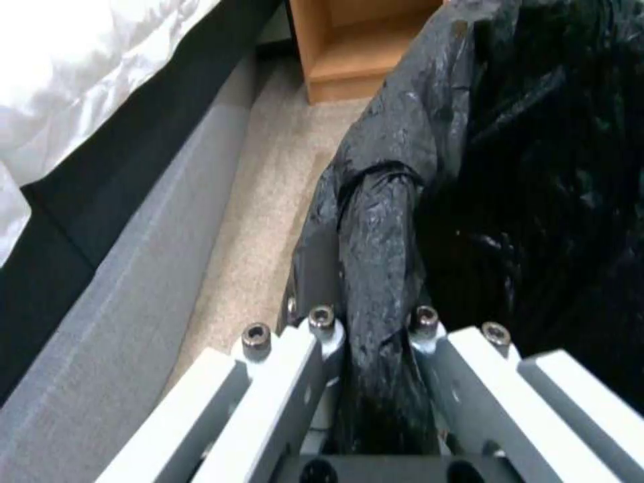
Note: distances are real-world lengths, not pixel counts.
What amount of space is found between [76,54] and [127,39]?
0.283ft

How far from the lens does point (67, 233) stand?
1.371ft

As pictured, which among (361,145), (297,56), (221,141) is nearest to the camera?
(361,145)

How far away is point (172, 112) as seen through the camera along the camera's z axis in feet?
1.92

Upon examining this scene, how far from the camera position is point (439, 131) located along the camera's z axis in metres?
0.13

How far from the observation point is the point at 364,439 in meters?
0.09

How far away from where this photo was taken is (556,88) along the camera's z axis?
0.502 feet

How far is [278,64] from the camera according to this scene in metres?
1.22

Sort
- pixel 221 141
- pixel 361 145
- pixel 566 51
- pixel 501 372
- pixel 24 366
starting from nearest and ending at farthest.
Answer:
pixel 501 372
pixel 361 145
pixel 566 51
pixel 24 366
pixel 221 141

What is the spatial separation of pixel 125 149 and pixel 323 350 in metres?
0.51

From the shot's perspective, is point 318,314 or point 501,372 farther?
point 318,314

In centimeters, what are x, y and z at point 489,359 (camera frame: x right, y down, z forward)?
(4.0, 2.1, 7.6)

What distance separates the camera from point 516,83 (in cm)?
15.2

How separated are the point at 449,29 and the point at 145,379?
0.53m

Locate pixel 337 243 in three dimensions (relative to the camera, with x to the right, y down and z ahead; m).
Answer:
(0.006, 0.001, 0.119)

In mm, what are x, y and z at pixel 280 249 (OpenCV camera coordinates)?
(-83, 14, 688)

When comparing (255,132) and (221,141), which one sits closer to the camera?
(221,141)

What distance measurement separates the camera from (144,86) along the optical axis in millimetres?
517

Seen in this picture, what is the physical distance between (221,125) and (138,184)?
0.971 ft

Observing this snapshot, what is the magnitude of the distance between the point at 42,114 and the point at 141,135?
186 mm

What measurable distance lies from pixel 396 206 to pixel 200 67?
0.65m

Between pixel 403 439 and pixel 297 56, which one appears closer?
pixel 403 439

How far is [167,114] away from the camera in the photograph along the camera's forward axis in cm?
57.4
